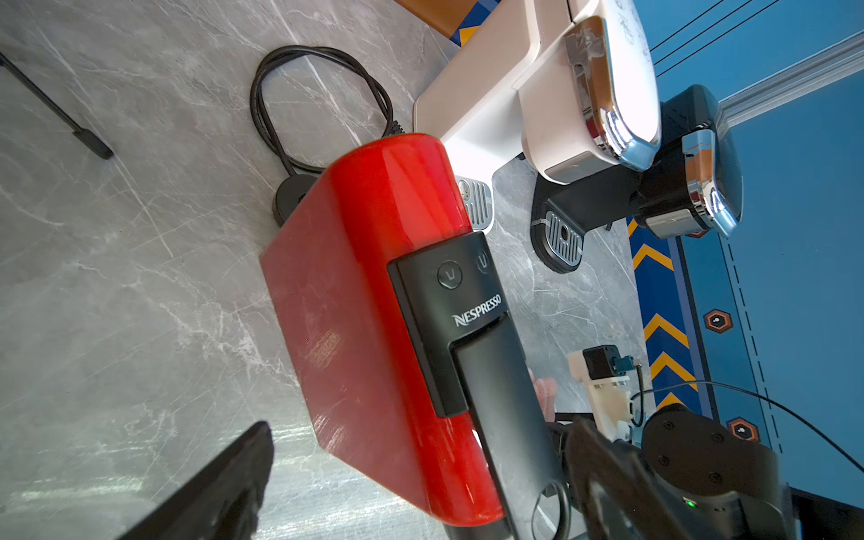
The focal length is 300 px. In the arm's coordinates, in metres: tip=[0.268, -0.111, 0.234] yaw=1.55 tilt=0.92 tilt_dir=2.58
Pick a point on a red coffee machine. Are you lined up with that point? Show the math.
Red coffee machine: pixel (379, 267)
Spot straight below the gripper: (286, 386)
Error right in the picture ≈ 0.002 m
Error up in the picture ≈ 0.062 m
Picture right, in the arm's axes = (cos(yaw), sin(yaw)) = (cos(1.55), sin(1.55)) = (0.021, 1.000)
Picture up, in the arm's axes = (-sin(yaw), cos(yaw)) = (-1.000, 0.021)
Move = error right * picture right + error up * picture up = 0.002 * (0.021, 1.000) + 0.062 * (-1.000, 0.021) = (-0.062, 0.003) m
New position = tip + move = (0.268, -0.111) + (-0.062, 0.003) = (0.206, -0.108) m
Distance to move = sqrt((-0.062)^2 + 0.003^2) = 0.062 m
Lined up (within 0.02 m)? 0.062 >= 0.02, so no
